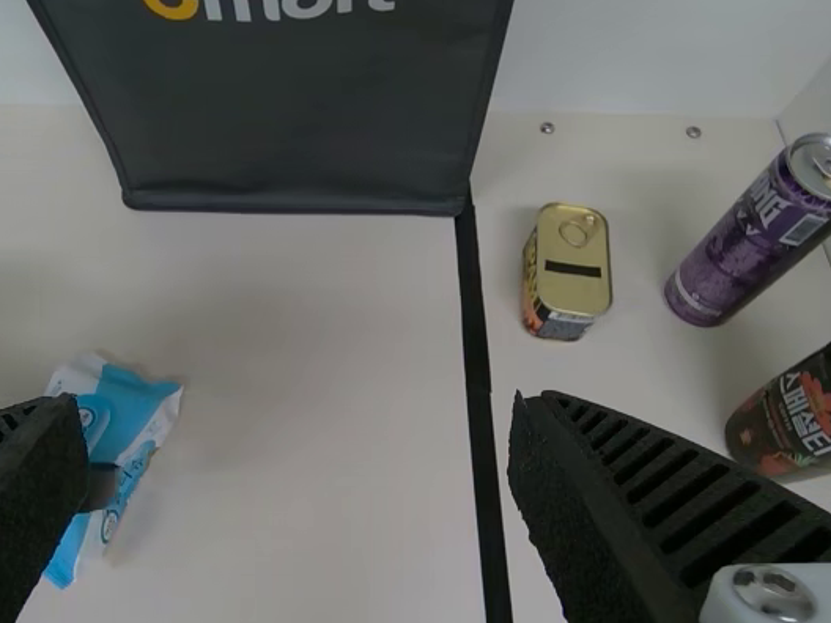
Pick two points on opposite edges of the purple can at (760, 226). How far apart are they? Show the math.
Real size ≈ 5.4 cm
Edge pixels: (737, 203), (795, 261)
Size in pixels = √((795 − 737)² + (261 − 203)²) = 82 px
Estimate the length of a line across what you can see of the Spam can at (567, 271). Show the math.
Real size ≈ 10.9 cm
Edge pixels: (567, 205), (567, 340)
Size in pixels = 340 − 205 = 135 px
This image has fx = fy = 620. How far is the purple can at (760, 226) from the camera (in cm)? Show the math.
Distance from the camera = focal length × real size / size in pixels = 620 × 5.4 / 82 = 40.8 cm
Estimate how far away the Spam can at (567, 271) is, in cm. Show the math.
Distance from the camera = focal length × real size / size in pixels = 620 × 10.9 / 135 = 50.1 cm
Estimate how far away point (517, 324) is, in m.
0.496
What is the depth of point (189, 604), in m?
0.402
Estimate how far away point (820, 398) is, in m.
0.362
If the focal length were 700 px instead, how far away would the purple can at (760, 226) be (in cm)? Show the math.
Distance from the camera = focal length × real size / size in pixels = 700 × 5.4 / 82 = 46.1 cm
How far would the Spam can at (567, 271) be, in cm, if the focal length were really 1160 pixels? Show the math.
Distance from the camera = focal length × real size / size in pixels = 1160 × 10.9 / 135 = 93.7 cm
